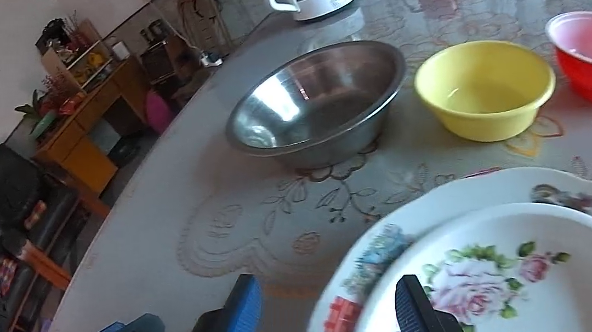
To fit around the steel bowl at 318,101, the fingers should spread 0.149 m.
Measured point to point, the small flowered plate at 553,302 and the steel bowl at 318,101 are 0.277 m apart.
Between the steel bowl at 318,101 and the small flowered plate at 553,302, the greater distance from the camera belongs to the steel bowl.
